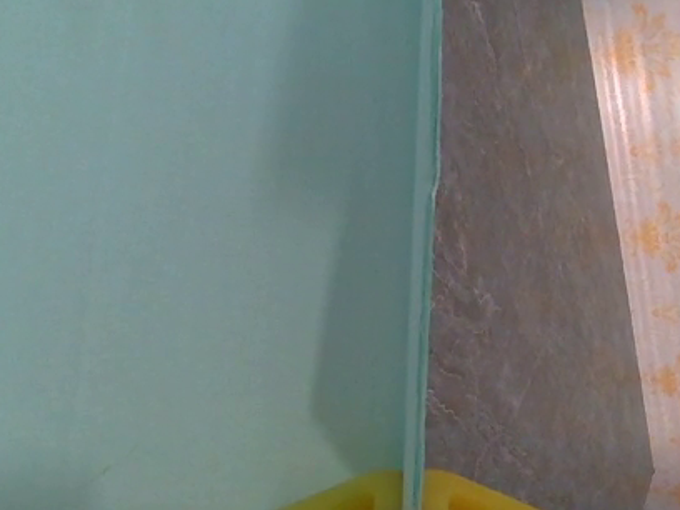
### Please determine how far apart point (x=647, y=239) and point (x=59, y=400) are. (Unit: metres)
0.453 m

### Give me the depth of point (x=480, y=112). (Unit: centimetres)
31.0 cm

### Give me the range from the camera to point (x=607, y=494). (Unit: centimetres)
47.9 cm

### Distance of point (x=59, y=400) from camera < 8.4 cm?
No

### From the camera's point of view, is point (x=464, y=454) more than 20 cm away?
Yes

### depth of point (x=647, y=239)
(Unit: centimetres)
47.9 cm

